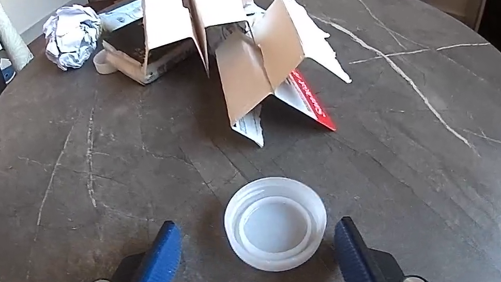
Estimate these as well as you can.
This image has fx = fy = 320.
Query: Which direction, right or left, would a robot push the white plastic lid to get it to the crumpled paper ball?
Result: left
Query: Is the white plastic lid supposed to come closer to the camera or go farther from the camera to get to the crumpled paper ball?
Result: farther
Query: quick one: does the torn cardboard box at <206, 20> move right or left to get to the crumpled paper ball?
Result: left
Query: Toward the torn cardboard box at <206, 20>, does the white plastic lid need to move up or down in the image?
Result: up
Query: In image coordinates, must the crumpled paper ball move up or down to reach the white plastic lid?
Result: down
Query: Is the white plastic lid too wide to be grasped by fingers that can open only to 4 in?
Result: no
